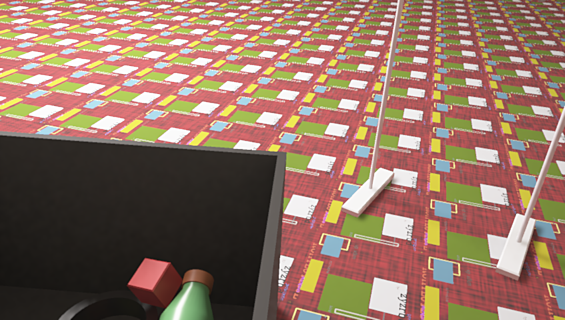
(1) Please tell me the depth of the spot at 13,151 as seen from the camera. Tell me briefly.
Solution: The camera is 501 mm from the spot at 13,151.
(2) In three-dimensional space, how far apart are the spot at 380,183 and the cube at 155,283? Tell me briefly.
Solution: Straight line: 505 mm.
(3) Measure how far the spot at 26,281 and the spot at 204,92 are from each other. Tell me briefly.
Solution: Straight line: 717 mm.
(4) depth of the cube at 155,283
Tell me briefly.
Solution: It's roughly 439 mm from the lens.
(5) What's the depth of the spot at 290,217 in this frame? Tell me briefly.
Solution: Estimated at 762 mm.
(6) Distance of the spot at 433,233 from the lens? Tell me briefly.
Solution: Approximately 744 mm.
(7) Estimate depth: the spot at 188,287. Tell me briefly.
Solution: Close to 456 mm.
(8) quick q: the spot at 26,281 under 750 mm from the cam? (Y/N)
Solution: Y
